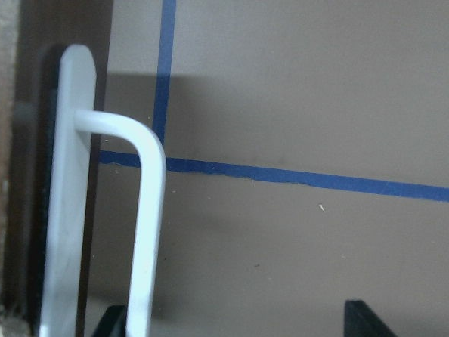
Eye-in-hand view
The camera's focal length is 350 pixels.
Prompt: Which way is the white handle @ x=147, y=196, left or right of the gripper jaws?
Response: I'd say left.

